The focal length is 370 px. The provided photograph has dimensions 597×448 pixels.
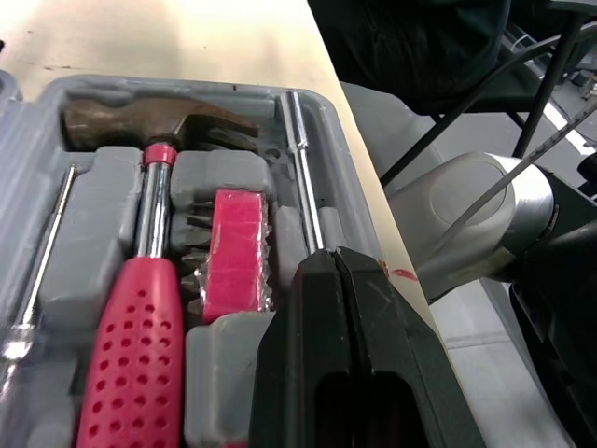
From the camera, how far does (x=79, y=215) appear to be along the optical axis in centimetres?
11.1

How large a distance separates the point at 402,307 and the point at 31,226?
107 millimetres

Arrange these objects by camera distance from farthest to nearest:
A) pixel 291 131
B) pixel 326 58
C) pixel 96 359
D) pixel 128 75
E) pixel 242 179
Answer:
pixel 326 58 → pixel 128 75 → pixel 291 131 → pixel 242 179 → pixel 96 359

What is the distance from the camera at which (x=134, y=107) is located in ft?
0.470

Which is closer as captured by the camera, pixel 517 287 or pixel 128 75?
pixel 128 75

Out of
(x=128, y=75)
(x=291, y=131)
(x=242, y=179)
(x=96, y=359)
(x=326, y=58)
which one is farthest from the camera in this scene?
(x=326, y=58)

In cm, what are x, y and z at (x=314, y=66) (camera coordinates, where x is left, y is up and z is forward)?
(-0.9, 9.7, 21.9)

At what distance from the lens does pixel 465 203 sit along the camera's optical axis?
0.840 ft

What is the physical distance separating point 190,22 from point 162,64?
2.06 inches

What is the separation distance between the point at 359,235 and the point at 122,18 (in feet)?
0.661

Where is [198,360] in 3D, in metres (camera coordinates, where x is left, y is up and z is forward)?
(0.026, -0.034, 0.093)

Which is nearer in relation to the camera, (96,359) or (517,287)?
(96,359)

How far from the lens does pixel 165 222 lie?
11.8 centimetres

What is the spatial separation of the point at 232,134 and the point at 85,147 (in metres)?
0.056

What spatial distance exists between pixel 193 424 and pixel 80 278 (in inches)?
1.96

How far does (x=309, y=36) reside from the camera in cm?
24.1

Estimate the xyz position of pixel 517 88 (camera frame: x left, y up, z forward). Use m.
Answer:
(-0.483, 0.310, 0.806)

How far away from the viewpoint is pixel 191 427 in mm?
85

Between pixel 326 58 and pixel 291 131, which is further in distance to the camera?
pixel 326 58

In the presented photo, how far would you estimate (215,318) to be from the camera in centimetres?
10.0

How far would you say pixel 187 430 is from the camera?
8.5 cm

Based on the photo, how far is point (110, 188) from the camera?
119mm

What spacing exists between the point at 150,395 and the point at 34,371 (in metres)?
0.030
